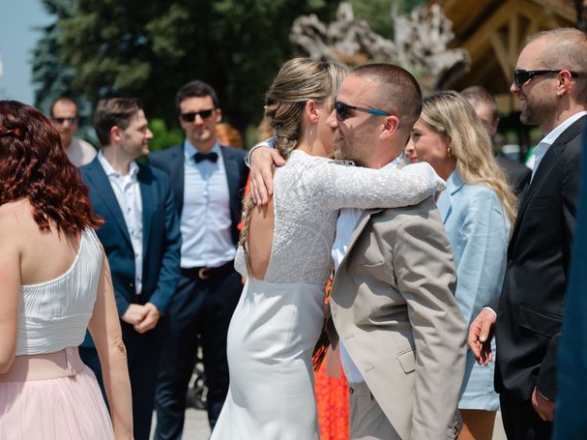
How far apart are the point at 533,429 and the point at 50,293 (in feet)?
5.87

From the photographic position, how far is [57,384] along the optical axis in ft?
9.31

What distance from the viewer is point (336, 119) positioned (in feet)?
10.0

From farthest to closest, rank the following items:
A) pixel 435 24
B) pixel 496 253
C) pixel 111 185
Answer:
pixel 435 24 → pixel 111 185 → pixel 496 253

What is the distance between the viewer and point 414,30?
1805cm

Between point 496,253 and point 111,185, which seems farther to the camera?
point 111,185

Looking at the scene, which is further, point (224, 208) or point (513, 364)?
point (224, 208)

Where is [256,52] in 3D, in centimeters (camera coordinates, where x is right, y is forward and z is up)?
(-158, 3363, 718)

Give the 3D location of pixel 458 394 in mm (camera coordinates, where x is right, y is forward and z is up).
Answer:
(543, 2574, -571)

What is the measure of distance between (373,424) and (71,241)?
127 centimetres

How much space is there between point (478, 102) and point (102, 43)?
103 ft

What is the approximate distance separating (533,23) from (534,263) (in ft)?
48.8

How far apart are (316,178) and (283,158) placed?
40 centimetres

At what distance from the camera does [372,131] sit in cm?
279

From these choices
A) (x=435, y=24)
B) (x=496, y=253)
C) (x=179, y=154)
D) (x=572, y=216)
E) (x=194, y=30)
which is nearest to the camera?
(x=572, y=216)

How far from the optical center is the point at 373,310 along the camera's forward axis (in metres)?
2.65

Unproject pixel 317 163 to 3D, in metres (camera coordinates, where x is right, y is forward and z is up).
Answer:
(0.09, 2.78, 0.20)

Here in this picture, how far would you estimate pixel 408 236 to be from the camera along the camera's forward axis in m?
2.59

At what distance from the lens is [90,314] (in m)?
3.01

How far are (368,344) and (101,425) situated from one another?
3.60 ft

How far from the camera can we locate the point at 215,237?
18.6 feet

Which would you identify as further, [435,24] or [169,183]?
[435,24]

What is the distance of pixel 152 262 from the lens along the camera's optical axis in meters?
5.09
